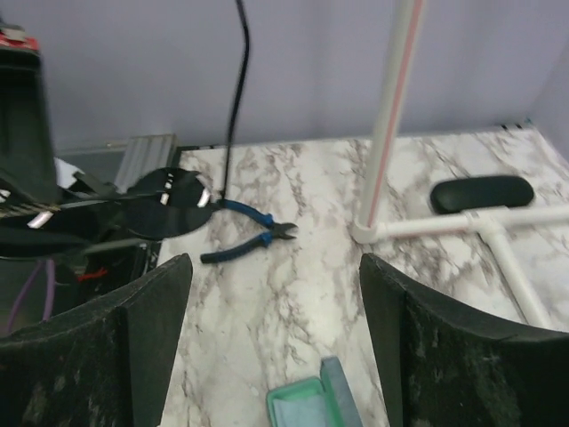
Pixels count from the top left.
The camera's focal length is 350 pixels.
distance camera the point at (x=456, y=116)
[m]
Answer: About 0.721 m.
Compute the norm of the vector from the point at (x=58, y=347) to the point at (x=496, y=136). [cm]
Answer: About 78.1 cm apart.
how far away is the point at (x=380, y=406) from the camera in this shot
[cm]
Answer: Roughly 39.5 cm from the viewpoint.
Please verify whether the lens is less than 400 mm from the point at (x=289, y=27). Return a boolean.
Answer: False
